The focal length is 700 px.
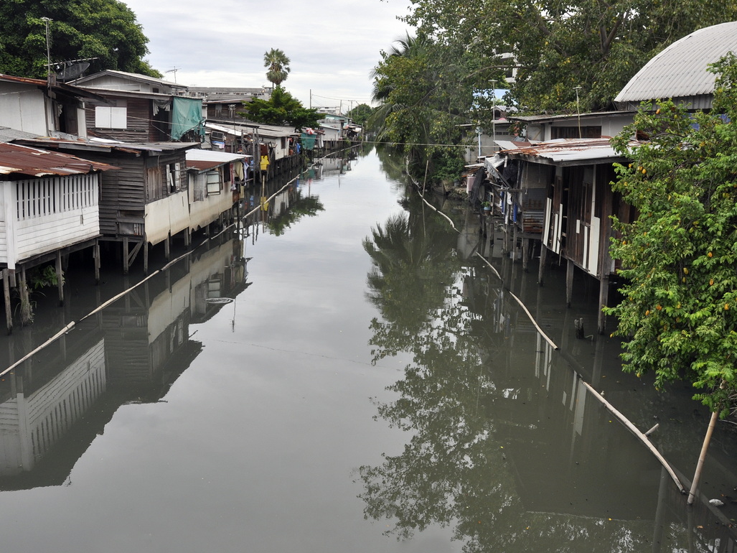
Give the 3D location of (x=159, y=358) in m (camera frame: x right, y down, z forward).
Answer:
(-4.08, 1.60, 13.59)

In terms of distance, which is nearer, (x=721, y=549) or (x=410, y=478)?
(x=721, y=549)

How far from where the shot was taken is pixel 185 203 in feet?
78.0

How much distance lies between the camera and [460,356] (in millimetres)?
14285

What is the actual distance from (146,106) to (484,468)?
18707 mm

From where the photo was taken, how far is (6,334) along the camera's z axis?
1377 cm

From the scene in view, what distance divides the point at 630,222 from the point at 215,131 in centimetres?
2967

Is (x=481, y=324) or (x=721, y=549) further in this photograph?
(x=481, y=324)

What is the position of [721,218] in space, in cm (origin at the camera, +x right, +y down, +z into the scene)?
(336, -55, 681)

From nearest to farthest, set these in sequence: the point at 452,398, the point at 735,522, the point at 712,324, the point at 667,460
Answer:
the point at 712,324
the point at 735,522
the point at 667,460
the point at 452,398

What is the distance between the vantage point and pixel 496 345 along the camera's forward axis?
49.0ft

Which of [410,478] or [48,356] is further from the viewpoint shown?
[48,356]

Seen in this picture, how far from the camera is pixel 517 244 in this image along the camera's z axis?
77.5ft

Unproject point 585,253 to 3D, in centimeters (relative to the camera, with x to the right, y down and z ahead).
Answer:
(466, -50, 1525)

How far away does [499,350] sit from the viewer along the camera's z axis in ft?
47.8

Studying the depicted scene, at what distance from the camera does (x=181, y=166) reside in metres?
23.0

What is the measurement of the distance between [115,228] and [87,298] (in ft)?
9.75

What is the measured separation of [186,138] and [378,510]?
23.7 metres

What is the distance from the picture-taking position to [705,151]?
7397 millimetres

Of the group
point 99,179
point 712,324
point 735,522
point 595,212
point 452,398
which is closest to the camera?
point 712,324

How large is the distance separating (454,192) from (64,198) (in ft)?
90.8

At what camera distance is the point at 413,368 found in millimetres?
13482

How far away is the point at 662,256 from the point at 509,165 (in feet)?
46.9
